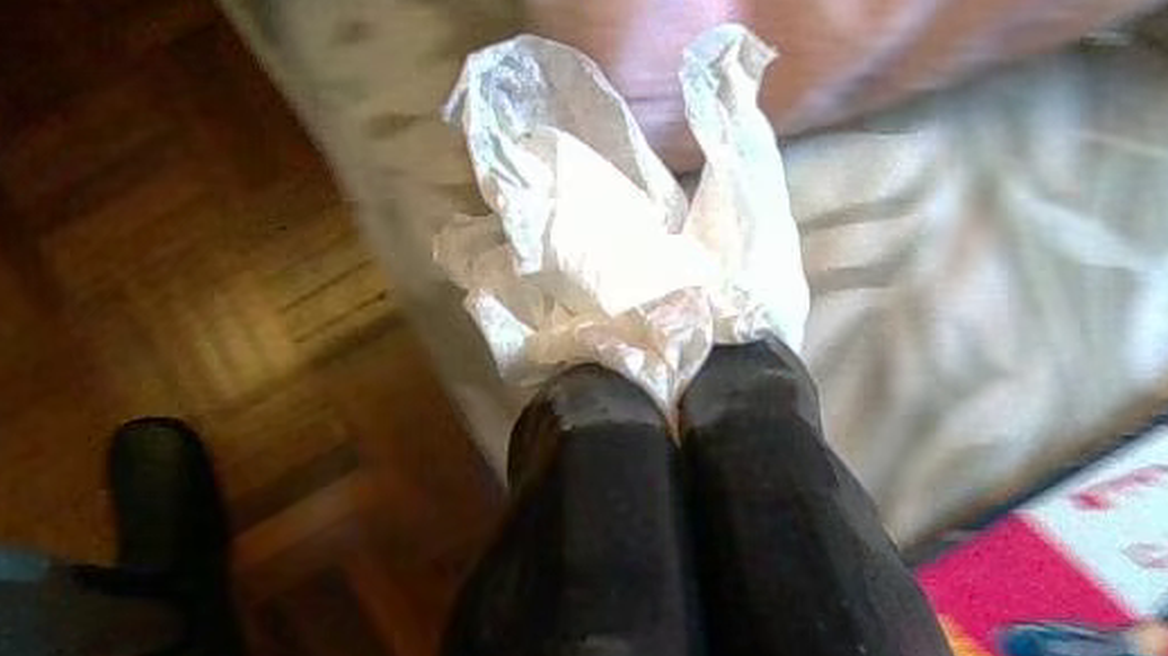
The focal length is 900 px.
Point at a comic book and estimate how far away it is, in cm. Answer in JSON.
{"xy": [1155, 621], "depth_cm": 20.8}
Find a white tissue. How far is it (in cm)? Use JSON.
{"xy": [594, 264], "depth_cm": 9.2}
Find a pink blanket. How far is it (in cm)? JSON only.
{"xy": [885, 5], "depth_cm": 17.9}
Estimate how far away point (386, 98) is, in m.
0.23
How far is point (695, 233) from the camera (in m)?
0.10
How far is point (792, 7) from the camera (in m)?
0.18
